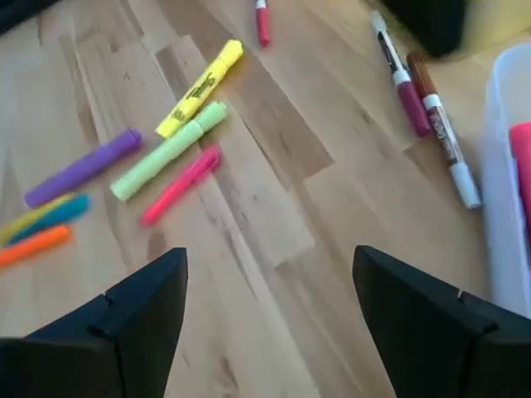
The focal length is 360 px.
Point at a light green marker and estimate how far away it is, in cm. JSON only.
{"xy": [127, 186], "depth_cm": 30.0}
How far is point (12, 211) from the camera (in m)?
0.348
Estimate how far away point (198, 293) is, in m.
0.256
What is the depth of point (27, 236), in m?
0.323
